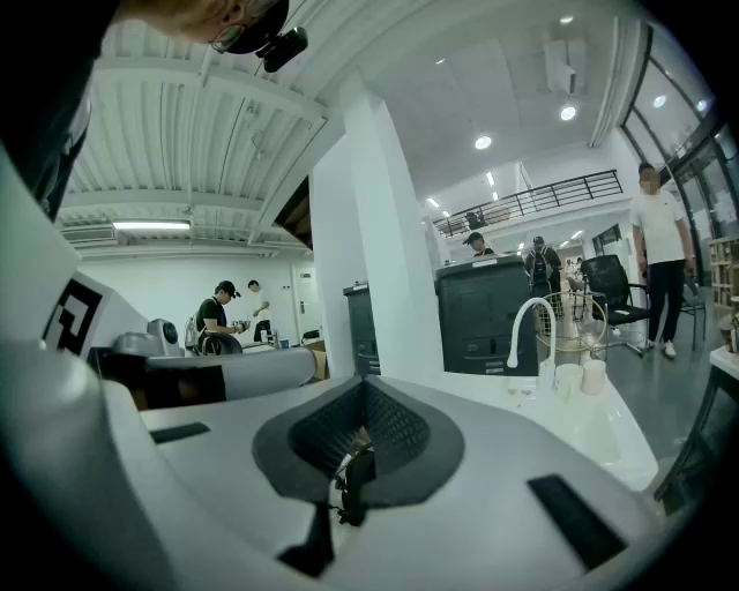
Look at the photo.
Q1. For this image, determine the depth of point (386, 173). Report lengths in feet. Round it. Say it as you would aloud.
A1. two feet

Q2. Let me know the depth of point (478, 156). Report lengths in feet. Round it. Say it as you would aloud.
A2. thirteen feet

Q3. Determine the distance from point (386, 173) to point (341, 194). Report lengths in feet. Round it. Say it as you would aloud.
A3. four feet

Q4. How far is point (268, 216) from point (420, 164), in feet? Round it. Say it as you would aloud.
A4. sixteen feet

Q5. Depth-wise, how much farther is point (268, 216) than point (341, 194), in feet? Round it. Say it as you would aloud.
A5. two feet

